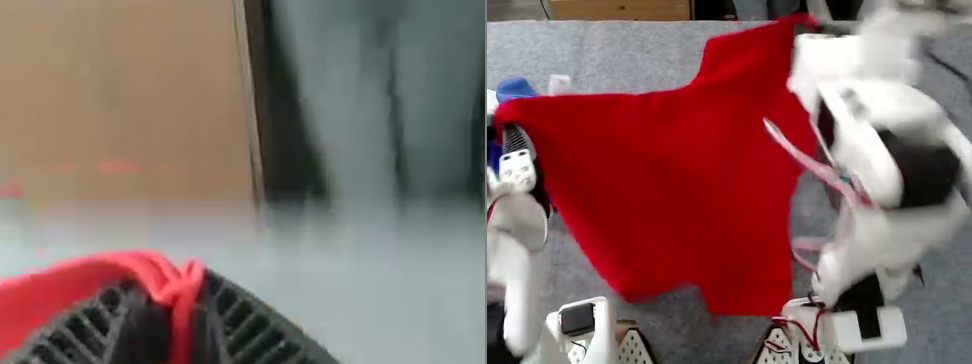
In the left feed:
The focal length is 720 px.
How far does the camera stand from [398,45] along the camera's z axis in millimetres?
1086

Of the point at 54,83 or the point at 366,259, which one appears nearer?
the point at 366,259

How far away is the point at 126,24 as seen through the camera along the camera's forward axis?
1.16m

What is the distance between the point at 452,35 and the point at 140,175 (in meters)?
0.59

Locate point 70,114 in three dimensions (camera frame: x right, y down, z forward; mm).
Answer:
(-301, -117, 1254)

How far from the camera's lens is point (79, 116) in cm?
125.6

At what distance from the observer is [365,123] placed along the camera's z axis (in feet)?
3.67

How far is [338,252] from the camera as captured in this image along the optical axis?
554 mm

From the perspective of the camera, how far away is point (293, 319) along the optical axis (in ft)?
1.68

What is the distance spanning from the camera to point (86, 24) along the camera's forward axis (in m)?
1.16

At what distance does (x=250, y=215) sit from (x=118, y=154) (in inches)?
10.88

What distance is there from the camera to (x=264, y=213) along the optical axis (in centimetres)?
138.3

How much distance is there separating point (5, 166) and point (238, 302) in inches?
50.27

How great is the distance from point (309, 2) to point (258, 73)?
254mm

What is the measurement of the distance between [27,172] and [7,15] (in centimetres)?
30.3

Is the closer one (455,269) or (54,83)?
(455,269)

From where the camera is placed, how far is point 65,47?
3.887ft

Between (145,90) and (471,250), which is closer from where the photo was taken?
(471,250)

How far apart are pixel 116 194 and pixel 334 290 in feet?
2.91

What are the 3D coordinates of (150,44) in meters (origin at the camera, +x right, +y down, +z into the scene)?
(-0.150, -0.226, 1.174)

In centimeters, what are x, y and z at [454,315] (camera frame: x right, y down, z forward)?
(14.4, 9.1, 49.8)
